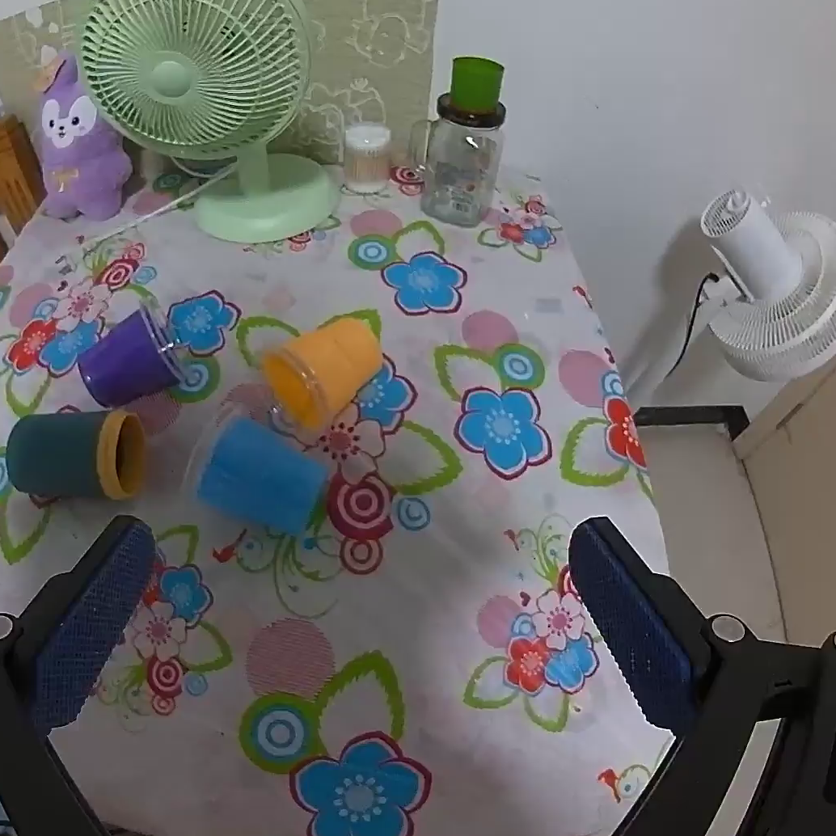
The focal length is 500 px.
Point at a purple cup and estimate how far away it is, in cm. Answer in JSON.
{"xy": [133, 363], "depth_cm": 36.0}
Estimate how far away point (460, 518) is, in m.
0.34
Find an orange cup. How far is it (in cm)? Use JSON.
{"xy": [314, 374], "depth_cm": 33.5}
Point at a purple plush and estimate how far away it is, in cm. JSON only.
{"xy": [84, 162], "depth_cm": 49.9}
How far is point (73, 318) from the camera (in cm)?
45.8
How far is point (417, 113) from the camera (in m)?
0.57
